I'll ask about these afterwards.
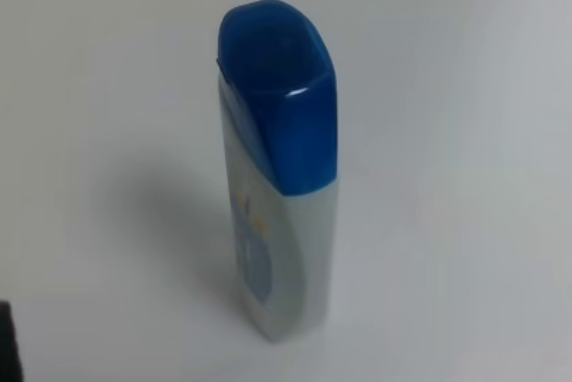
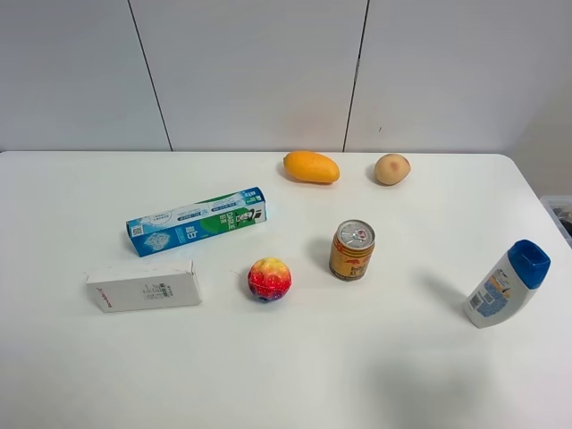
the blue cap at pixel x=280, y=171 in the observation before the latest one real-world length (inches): 2.5
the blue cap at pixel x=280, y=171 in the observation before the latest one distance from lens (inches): 11.0
